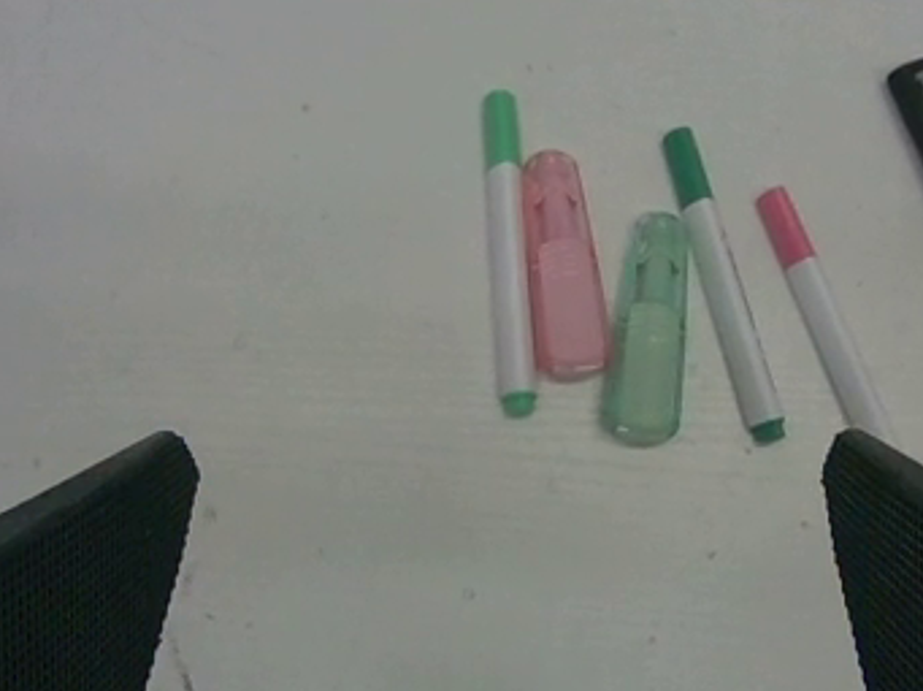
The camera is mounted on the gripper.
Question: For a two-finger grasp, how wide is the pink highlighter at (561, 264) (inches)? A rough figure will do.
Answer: Best guess: 1 inch.

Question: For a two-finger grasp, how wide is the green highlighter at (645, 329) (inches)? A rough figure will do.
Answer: Best guess: 1 inch.

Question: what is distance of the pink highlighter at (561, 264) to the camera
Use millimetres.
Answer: The camera is 382 millimetres from the pink highlighter at (561, 264).

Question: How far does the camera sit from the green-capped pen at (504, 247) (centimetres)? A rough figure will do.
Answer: I'd estimate 39 centimetres.

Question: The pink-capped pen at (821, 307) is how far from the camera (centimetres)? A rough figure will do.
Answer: It's about 39 centimetres away.

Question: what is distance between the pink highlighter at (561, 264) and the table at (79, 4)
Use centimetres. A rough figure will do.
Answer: Around 21 centimetres, point to point.

